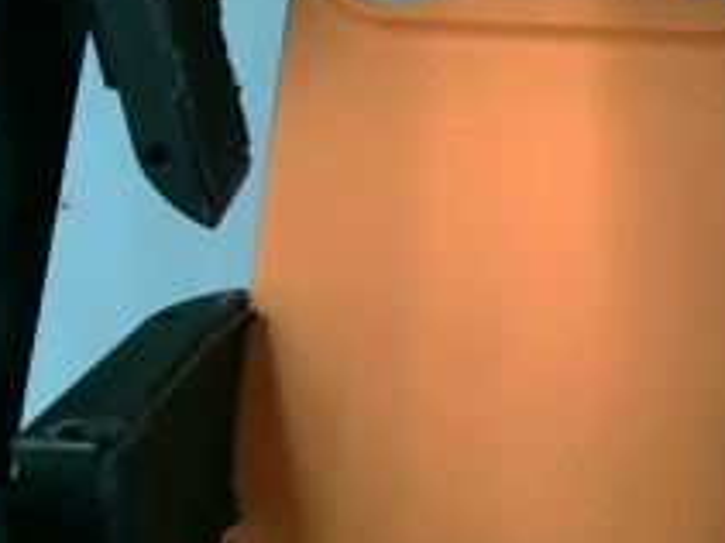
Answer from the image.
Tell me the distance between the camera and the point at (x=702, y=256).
I'd estimate 8.0cm.

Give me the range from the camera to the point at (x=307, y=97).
It's 9.2cm away.

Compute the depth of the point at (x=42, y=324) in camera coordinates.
Maybe 17.5cm.

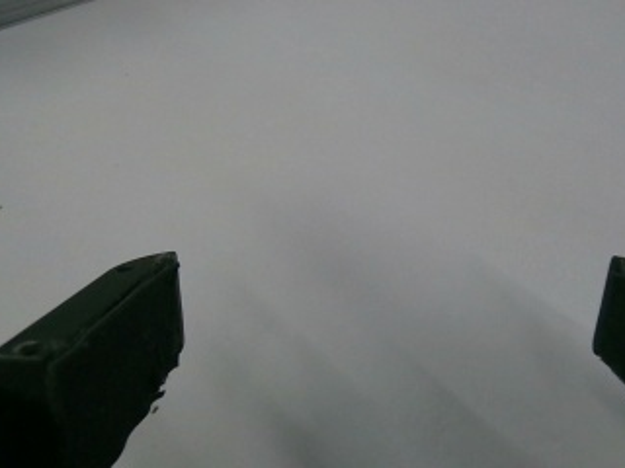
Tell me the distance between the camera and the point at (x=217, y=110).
I'd estimate 21.9cm.

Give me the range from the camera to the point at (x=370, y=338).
It's 13.7cm away.

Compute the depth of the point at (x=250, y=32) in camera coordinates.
Maybe 26.8cm.

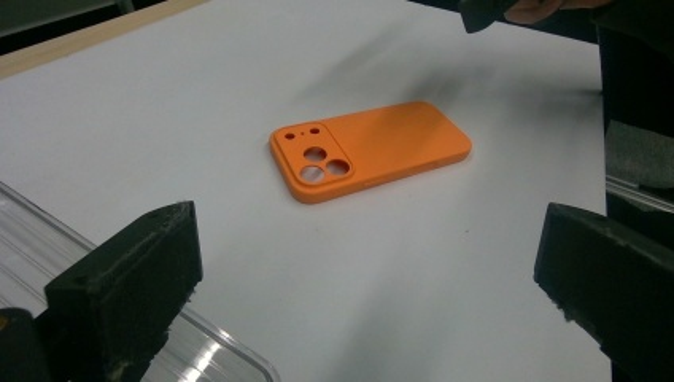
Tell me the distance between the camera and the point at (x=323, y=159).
I'd estimate 24.7cm.

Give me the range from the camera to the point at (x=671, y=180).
It's 138.7cm away.

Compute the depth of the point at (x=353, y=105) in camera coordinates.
Maybe 32.1cm.

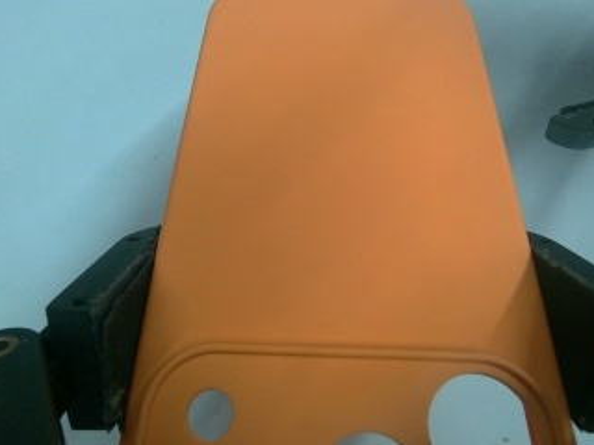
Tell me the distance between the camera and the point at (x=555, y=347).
I'd estimate 6.8cm.

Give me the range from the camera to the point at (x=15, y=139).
It's 17.2cm away.

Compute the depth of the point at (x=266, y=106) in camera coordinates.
Maybe 8.8cm.

